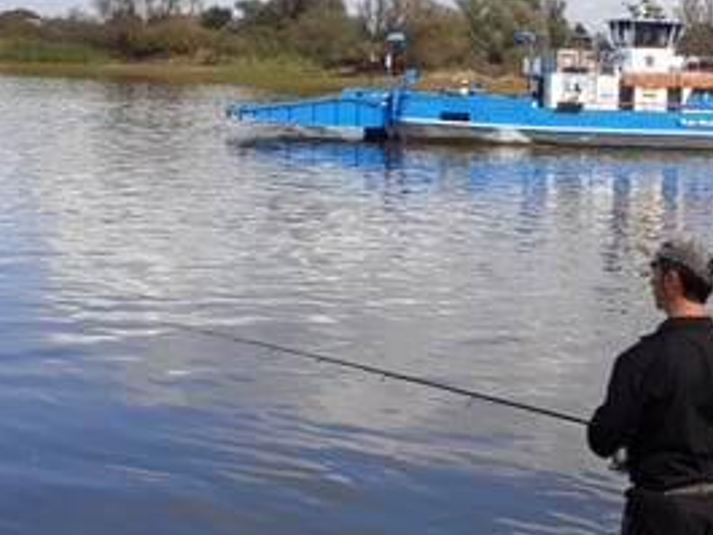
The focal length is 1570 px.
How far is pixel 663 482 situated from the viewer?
6.62 m

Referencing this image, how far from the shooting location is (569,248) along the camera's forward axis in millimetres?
28449

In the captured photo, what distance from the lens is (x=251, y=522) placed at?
36.7ft

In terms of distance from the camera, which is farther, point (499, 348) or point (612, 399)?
point (499, 348)

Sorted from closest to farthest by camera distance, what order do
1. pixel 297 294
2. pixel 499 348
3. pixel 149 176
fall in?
pixel 499 348, pixel 297 294, pixel 149 176

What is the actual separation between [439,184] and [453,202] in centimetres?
547

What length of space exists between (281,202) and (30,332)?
16999 mm

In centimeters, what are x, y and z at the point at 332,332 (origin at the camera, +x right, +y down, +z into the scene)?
(-27, 76, 1867)

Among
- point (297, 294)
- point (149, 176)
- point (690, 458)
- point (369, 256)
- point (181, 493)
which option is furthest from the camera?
point (149, 176)

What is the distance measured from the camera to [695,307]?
6.75 m

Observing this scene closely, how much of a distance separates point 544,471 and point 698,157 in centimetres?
4502

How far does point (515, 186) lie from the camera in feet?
139

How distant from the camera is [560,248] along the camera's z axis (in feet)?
93.2

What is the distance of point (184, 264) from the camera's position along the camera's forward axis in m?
23.9

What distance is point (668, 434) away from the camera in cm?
656

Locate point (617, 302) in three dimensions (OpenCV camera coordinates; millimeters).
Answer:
(3628, 484, 21698)

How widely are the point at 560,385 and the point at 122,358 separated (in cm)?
450

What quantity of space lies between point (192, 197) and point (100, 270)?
1175cm

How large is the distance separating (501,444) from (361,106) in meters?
44.8

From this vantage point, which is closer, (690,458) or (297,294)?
(690,458)

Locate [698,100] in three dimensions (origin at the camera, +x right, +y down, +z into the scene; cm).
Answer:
(1304, -642, 5934)

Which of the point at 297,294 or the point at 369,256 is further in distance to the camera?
the point at 369,256

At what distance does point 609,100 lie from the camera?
59214 mm
